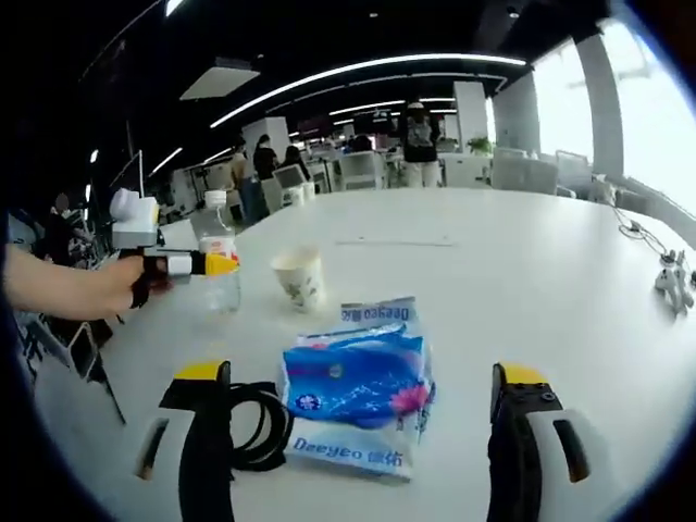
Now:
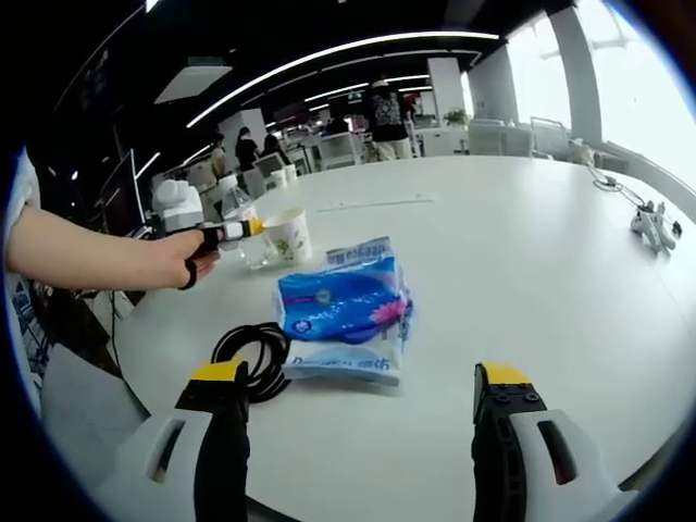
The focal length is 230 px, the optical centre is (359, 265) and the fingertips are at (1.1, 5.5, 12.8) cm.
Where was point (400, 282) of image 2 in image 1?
[425, 364]
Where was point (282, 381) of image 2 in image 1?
[281, 456]
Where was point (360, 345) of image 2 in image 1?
[372, 431]
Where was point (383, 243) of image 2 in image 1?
[407, 304]
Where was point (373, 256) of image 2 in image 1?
[395, 319]
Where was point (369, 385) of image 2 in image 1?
[379, 478]
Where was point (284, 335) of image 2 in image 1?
[287, 408]
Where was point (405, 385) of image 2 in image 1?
[418, 477]
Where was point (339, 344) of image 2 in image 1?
[349, 427]
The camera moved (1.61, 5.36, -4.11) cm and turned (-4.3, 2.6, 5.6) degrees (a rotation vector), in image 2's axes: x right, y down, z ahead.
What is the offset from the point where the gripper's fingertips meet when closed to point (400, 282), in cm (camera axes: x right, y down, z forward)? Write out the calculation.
Same point in image 1: (425, 364)
Lens distortion: too large to triangulate
Depth ≈ 24.7 cm
Right of the camera = (x - centre x) × depth / focal length = (400 - 359) × 24.7 / 230 = 4.4 cm
Down from the camera = (y - centre y) × depth / focal length = (282 - 265) × 24.7 / 230 = 1.8 cm
From the fingertips = (right, down, depth) - fingertips = (4.4, 1.8, 24.7) - (1.1, 5.5, 12.8) = (3.3, -3.7, 11.9) cm
Between the fingers? no
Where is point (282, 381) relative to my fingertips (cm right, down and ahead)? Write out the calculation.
Same point in image 1: (281, 456)
Lens distortion: too large to triangulate
Depth ≈ 19.2 cm
Right of the camera ≈ -7.4 cm
Down from the camera ≈ 11.1 cm
From the fingertips = (right, down, depth) - fingertips = (-7.4, 11.1, 19.2) - (1.1, 5.5, 12.8) = (-8.5, 5.6, 6.4) cm
Between the fingers? no
